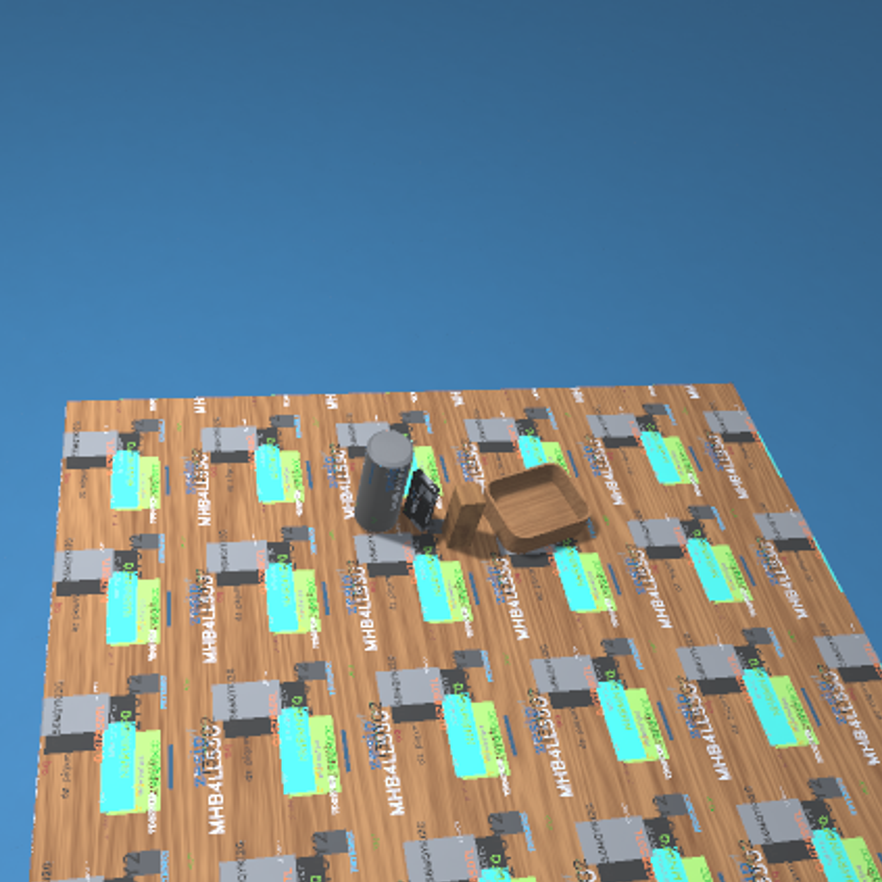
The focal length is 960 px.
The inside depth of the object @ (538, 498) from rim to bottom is 3.1cm.
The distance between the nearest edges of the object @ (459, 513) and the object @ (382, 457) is 5.4cm.
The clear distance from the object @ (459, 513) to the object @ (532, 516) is 3.1cm.
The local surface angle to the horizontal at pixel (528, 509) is 0°.
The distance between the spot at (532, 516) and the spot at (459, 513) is 13.9cm.
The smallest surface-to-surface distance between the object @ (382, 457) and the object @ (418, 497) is 0.7cm.
